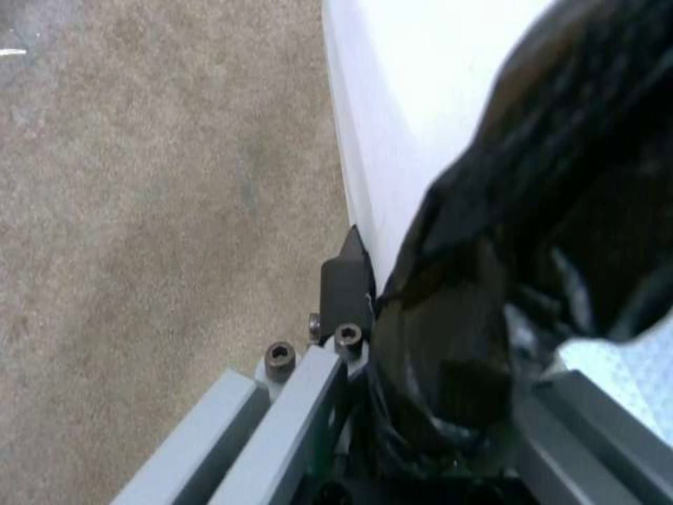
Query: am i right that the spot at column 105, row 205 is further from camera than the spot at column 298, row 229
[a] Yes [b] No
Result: b
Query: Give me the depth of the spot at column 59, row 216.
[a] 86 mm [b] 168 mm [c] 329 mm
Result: c
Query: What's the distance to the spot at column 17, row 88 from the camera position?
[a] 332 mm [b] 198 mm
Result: a
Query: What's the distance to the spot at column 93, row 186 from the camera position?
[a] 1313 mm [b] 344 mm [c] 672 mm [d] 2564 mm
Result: b
